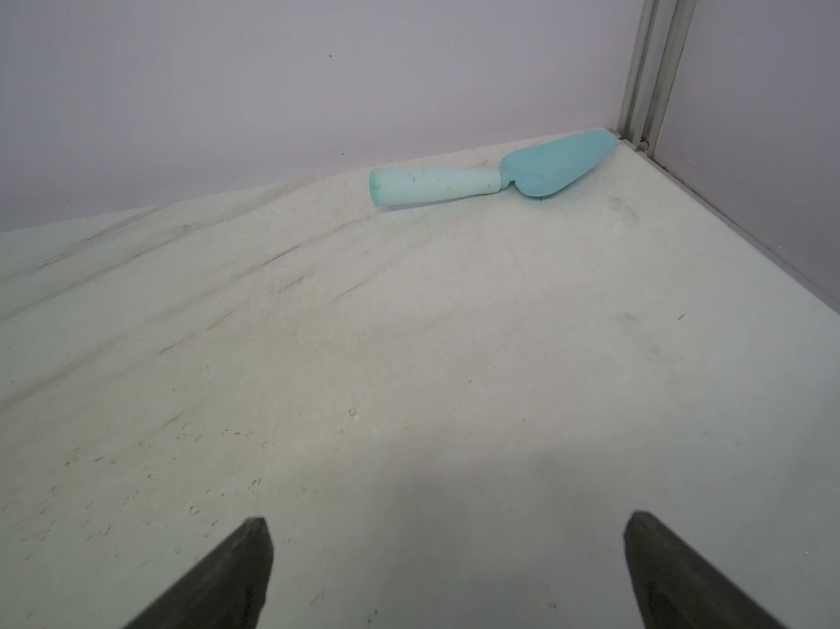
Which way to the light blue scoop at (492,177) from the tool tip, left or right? Right.
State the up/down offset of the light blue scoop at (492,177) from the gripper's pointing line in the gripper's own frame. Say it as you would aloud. Up by five centimetres.
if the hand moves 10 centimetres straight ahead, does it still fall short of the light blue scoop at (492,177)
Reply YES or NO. YES.
